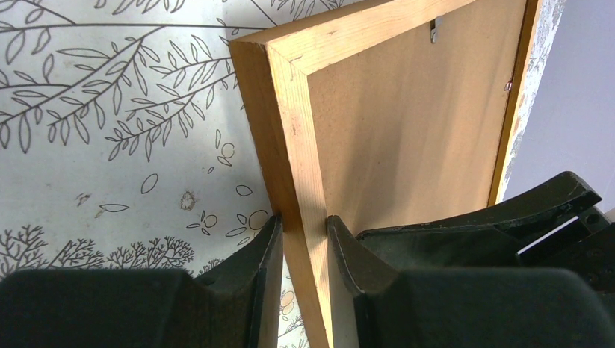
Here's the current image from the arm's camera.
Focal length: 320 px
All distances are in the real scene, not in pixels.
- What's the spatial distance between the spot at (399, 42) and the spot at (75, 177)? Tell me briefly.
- ~15.6 cm
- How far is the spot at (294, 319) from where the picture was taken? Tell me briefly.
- The depth is 18.7 cm.
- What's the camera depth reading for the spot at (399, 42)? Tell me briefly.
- 17.0 cm or so.
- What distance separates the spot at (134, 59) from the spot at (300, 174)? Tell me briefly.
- Somewhere around 6.6 cm.
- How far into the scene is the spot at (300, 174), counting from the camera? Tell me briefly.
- The depth is 12.6 cm.
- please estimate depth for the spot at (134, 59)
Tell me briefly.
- I'd estimate 9.1 cm.
